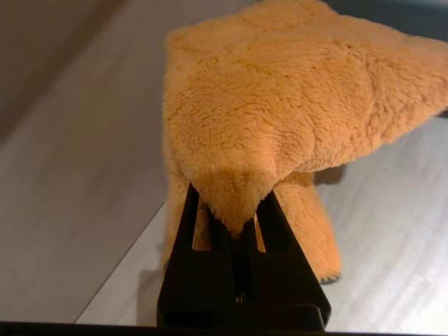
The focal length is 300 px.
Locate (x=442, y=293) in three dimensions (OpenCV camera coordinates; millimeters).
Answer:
(142, 82, 208)

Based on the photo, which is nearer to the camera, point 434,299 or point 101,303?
point 434,299

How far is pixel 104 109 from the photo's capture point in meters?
0.176

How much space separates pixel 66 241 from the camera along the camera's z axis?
0.202 metres

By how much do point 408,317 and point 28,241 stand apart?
0.810ft

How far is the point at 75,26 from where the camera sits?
5.90 inches

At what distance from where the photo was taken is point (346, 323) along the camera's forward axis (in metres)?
0.213

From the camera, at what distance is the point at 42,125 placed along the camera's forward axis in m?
0.149

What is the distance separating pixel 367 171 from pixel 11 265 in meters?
0.260

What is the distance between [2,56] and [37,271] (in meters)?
0.137

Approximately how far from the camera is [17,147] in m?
0.144

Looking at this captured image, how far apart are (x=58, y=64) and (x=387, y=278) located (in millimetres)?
247

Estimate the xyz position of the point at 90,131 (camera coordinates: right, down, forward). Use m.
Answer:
(-0.080, -0.022, 0.175)

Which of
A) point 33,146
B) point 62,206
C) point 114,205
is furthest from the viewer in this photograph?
point 114,205

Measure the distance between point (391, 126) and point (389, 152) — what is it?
0.154 m

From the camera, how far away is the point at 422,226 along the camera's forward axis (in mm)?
226

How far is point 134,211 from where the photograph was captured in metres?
0.253

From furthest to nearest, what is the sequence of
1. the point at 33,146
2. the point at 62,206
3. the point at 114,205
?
the point at 114,205 → the point at 62,206 → the point at 33,146

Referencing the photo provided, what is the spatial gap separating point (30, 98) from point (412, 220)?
0.259 metres

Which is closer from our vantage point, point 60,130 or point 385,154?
point 60,130

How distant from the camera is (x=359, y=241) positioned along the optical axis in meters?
0.231

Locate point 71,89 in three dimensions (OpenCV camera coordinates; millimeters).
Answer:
(-80, -41, 153)
